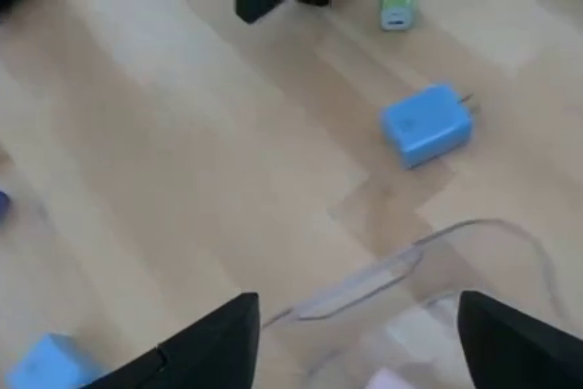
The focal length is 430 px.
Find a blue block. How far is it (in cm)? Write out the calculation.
Position in the image: (427, 121)
Edges: (392, 142), (464, 107)
Size in pixels = √((464 - 392)² + (142 - 107)²) = 80 px
Actual size ≈ 5.9 cm
Depth = focal length · actual size / size in pixels = 430 · 5.9 / 80 = 31.7 cm
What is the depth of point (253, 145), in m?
0.380
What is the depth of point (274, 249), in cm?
34.4
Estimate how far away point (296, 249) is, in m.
0.341
